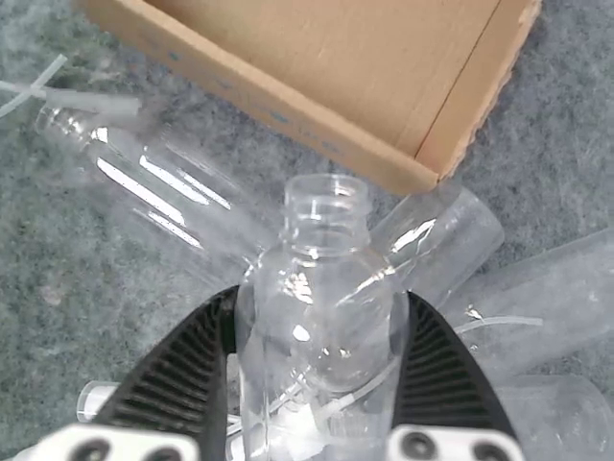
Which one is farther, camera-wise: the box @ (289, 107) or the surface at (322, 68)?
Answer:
surface at (322, 68)
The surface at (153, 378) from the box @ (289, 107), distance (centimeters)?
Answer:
9.9
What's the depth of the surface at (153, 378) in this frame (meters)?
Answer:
0.094
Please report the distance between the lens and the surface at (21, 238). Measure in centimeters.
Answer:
19.7
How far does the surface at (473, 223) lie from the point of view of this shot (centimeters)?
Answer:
20.2
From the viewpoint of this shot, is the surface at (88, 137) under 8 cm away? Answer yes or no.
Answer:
no
